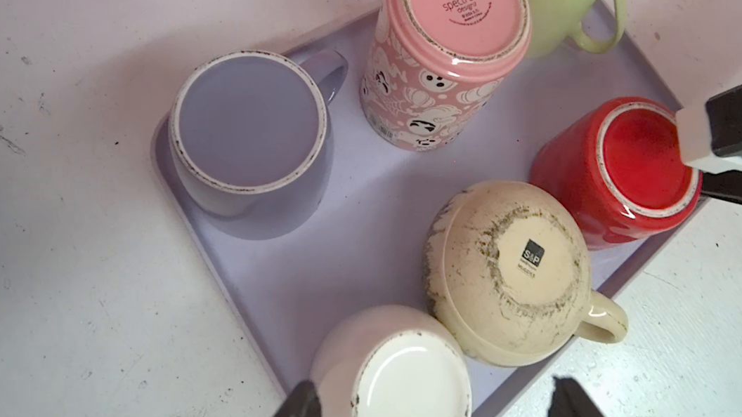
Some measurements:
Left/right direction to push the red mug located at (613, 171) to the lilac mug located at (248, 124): left.
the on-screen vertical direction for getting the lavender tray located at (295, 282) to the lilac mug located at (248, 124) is up
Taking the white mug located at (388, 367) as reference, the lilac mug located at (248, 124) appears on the left side in the photo.
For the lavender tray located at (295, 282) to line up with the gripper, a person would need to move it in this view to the right.
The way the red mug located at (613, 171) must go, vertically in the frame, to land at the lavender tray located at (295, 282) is down.
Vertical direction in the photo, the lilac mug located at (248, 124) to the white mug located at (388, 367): down.
